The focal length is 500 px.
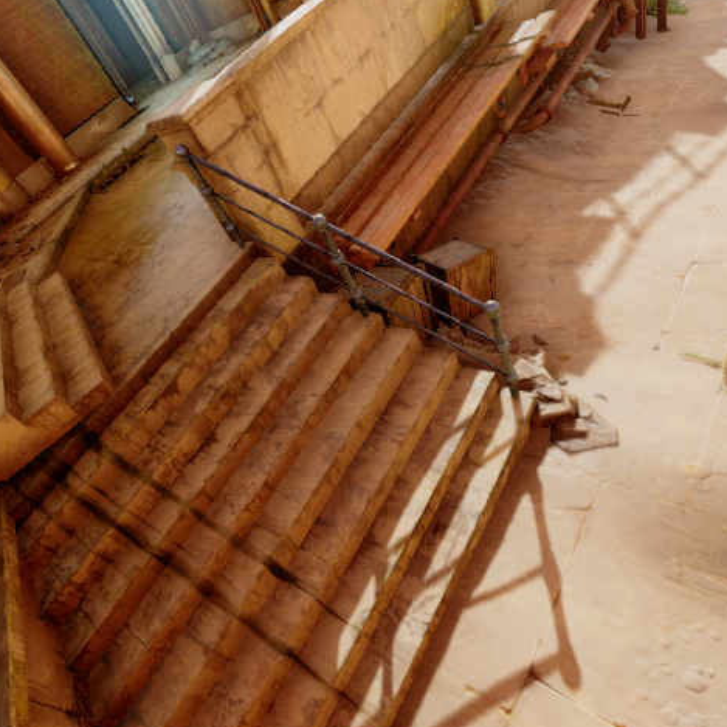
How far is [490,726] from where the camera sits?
2.83 m

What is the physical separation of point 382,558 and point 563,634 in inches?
44.3

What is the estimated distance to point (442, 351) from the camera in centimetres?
414

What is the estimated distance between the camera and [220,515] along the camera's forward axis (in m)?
3.36

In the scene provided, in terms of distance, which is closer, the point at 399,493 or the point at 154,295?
the point at 399,493

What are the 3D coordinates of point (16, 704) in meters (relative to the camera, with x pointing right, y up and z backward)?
(-1.61, -1.58, -2.13)

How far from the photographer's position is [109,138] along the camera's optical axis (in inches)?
381

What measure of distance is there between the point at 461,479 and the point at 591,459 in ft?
3.06

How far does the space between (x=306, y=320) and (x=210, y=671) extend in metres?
2.62

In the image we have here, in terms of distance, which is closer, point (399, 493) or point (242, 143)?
point (399, 493)

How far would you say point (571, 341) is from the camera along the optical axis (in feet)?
15.4

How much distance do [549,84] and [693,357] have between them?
6.42 m

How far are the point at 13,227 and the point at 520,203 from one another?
8102 mm

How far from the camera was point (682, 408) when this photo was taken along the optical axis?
397 centimetres

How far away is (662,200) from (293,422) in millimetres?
5188

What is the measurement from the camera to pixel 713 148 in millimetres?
6976

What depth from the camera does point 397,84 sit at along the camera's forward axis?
5.65 metres

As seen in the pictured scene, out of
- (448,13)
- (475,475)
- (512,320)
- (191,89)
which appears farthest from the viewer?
(448,13)

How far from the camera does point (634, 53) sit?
32.1 ft

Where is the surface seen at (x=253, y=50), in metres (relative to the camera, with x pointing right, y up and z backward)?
(-0.94, 2.63, -4.10)

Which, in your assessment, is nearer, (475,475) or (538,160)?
(475,475)

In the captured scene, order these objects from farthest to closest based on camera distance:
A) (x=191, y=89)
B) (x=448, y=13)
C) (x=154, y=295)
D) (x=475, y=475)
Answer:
(x=448, y=13) → (x=154, y=295) → (x=191, y=89) → (x=475, y=475)

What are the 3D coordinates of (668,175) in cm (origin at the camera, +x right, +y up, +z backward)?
(377, 235, -666)
